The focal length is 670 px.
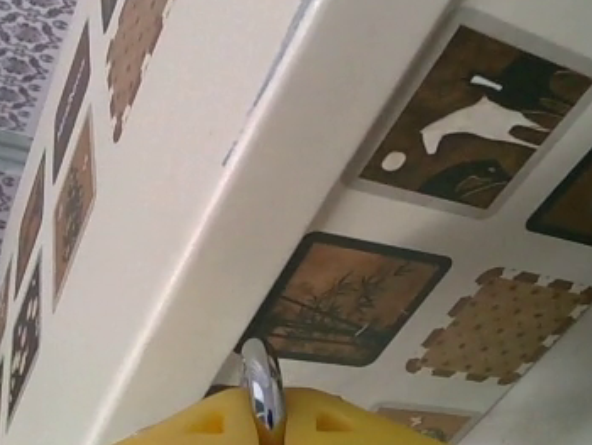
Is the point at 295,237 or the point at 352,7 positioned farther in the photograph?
the point at 295,237

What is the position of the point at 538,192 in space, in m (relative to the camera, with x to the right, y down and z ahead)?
(0.037, -0.005, 0.103)

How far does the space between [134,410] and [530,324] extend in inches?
2.90

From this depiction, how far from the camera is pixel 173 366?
103mm

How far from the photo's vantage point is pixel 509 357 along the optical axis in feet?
0.443

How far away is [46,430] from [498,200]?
4.01 inches

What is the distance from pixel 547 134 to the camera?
0.095 meters

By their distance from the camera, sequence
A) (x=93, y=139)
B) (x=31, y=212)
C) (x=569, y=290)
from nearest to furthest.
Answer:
1. (x=569, y=290)
2. (x=93, y=139)
3. (x=31, y=212)

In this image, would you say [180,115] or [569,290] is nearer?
[180,115]

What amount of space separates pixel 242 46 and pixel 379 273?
0.143ft

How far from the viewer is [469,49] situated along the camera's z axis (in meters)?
0.081

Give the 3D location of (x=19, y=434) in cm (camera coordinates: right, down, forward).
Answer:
(-6.9, 5.3, 16.5)

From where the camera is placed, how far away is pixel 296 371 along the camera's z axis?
0.119 meters

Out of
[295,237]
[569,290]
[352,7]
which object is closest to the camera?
[352,7]

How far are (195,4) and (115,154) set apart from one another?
0.040 metres

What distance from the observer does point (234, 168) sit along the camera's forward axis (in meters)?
0.080

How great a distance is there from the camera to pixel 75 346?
13.1cm

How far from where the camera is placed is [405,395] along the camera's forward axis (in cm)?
13.4

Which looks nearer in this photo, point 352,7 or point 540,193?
point 352,7

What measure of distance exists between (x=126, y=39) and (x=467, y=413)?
0.355 ft

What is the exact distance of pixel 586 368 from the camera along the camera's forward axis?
0.131 metres

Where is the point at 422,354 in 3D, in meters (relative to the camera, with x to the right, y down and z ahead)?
(0.023, 0.024, 0.126)

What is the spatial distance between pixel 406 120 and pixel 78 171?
0.099m
